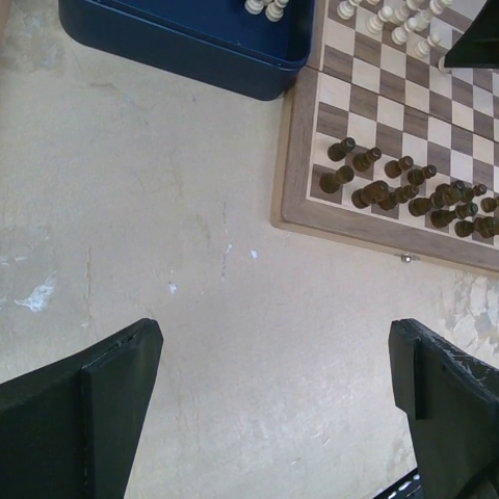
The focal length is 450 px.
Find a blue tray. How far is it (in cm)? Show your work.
Location: (201, 38)
Edge pixels: (103, 49), (310, 49)
Apparent size = 310 - 103 = 207 px
True size ≈ 16.2 cm
Distance = focal length * true size / apparent size = 450 * 16.2 / 207 = 35.2 cm
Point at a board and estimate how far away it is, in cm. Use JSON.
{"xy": [372, 96], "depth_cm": 42.0}
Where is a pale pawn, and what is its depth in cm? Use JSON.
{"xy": [378, 23], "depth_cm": 43.7}
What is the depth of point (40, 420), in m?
0.08
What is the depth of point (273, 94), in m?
0.39
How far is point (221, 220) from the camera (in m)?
0.36
